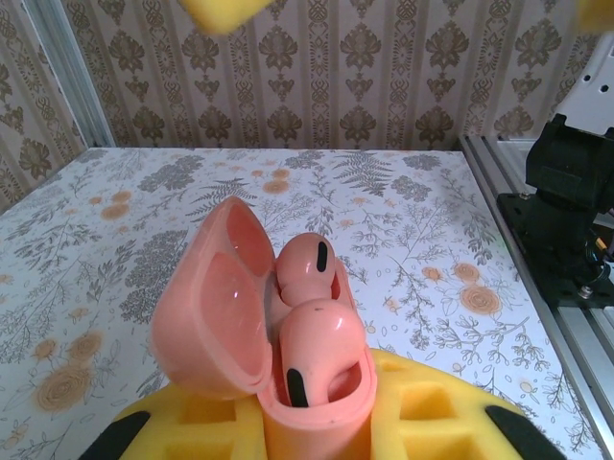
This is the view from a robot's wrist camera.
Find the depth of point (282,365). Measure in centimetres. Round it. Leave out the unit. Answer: 7
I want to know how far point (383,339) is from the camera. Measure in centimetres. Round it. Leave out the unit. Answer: 35
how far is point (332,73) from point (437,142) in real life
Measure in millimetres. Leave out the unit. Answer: 236
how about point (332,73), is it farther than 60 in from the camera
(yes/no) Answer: no
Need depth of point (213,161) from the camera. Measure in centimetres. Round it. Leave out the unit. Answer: 66
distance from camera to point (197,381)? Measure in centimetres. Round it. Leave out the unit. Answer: 6
